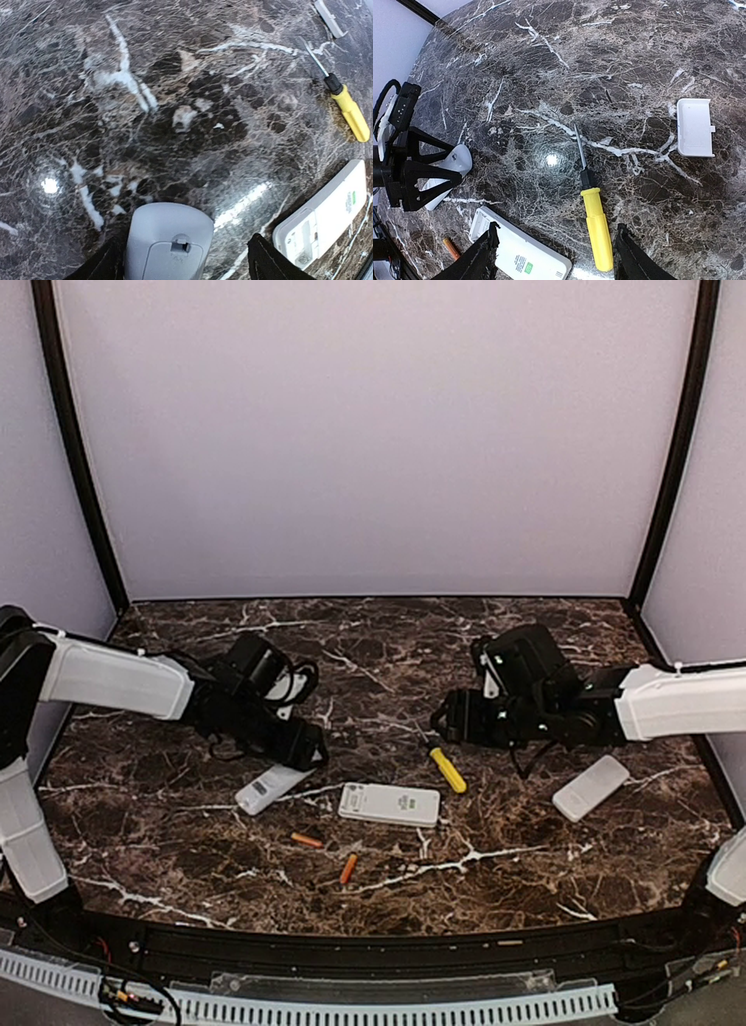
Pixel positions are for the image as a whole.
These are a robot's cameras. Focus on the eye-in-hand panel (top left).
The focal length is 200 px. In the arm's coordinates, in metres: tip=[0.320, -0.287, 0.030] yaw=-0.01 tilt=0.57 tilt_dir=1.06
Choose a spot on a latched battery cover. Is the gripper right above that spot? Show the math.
Latched battery cover: at (169, 251)
Going straight down, the gripper lands at: (186, 246)
Gap right in the picture ~ -0.010 m
Gap up in the picture ~ 0.002 m
Picture right, in the arm's axes = (cos(yaw), sin(yaw)) = (cos(-0.01), sin(-0.01)) = (1.000, -0.010)
Picture up, in the arm's axes = (-sin(yaw), cos(yaw)) = (0.010, 1.000)
Move = gap right * picture right + gap up * picture up = -0.010 * (1.000, -0.010) + 0.002 * (0.010, 1.000) = (-0.010, 0.002) m
New position = tip + move = (0.320, -0.287) + (-0.010, 0.002) = (0.310, -0.285) m
Distance to move = sqrt((-0.010)**2 + 0.002**2) = 0.010 m
Lined up (within 0.02 m)? 0.010 < 0.02, so yes
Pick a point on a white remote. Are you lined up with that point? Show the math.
White remote: at (323, 221)
Going straight down, the gripper lands at: (186, 246)
Gap right in the picture ~ 0.117 m
Gap up in the picture ~ -0.011 m, ignoring height (the point only appears above the landing spot because of the viewpoint)
Picture right, in the arm's axes = (cos(yaw), sin(yaw)) = (cos(-0.01), sin(-0.01)) = (1.000, -0.010)
Picture up, in the arm's axes = (-sin(yaw), cos(yaw)) = (0.010, 1.000)
Move = gap right * picture right + gap up * picture up = 0.117 * (1.000, -0.010) + (-0.011) * (0.010, 1.000) = (0.117, -0.012) m
New position = tip + move = (0.320, -0.287) + (0.117, -0.012) = (0.437, -0.299) m
Distance to move = sqrt(0.117**2 + (-0.012)**2) = 0.118 m
Lined up (within 0.02 m)? 0.118 >= 0.02, so no
